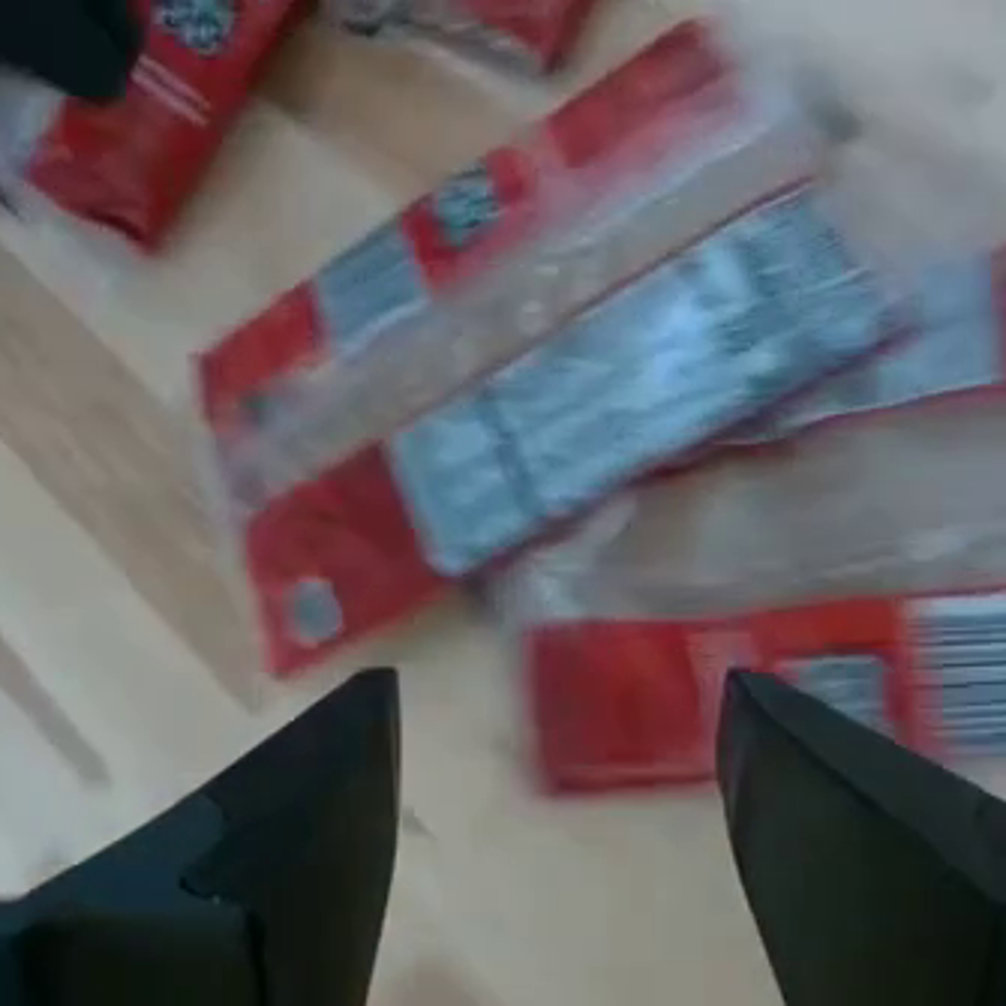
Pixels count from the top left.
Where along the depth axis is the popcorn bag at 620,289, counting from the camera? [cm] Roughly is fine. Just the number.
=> 20
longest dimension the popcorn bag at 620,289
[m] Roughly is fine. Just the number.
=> 0.16
